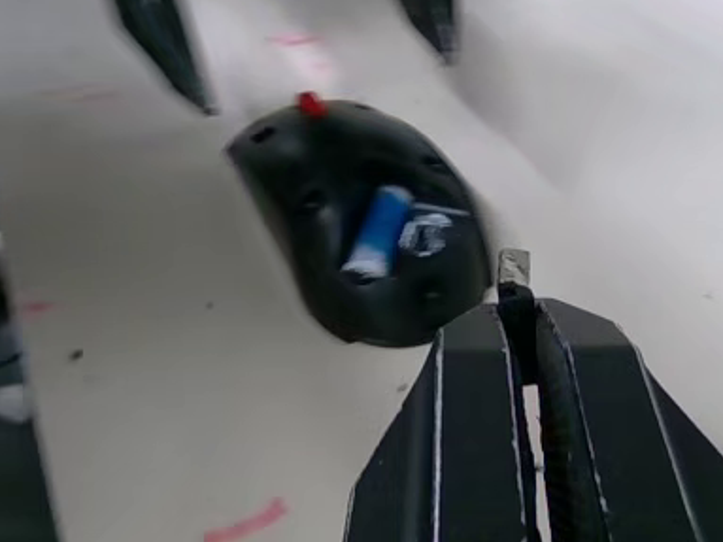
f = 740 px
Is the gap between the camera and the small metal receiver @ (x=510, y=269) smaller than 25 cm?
Yes
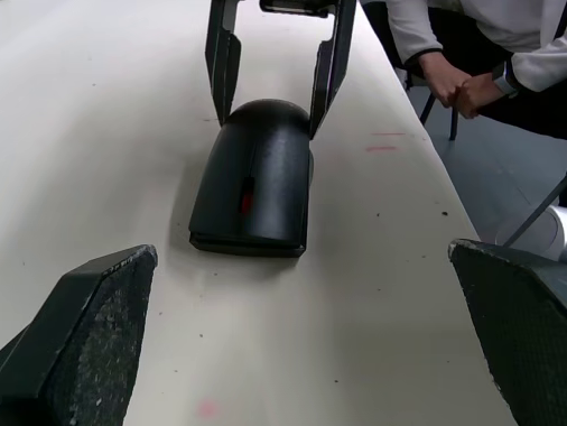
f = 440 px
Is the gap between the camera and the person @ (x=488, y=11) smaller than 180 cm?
Yes
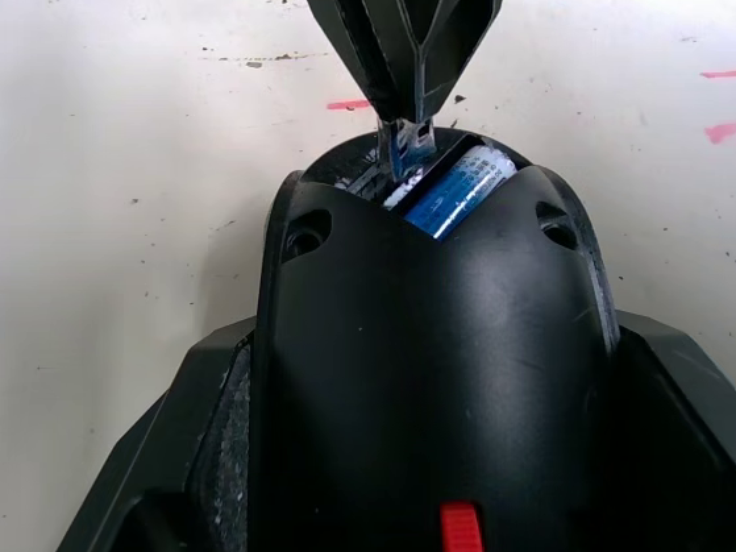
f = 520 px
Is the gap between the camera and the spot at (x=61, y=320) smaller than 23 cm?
Yes
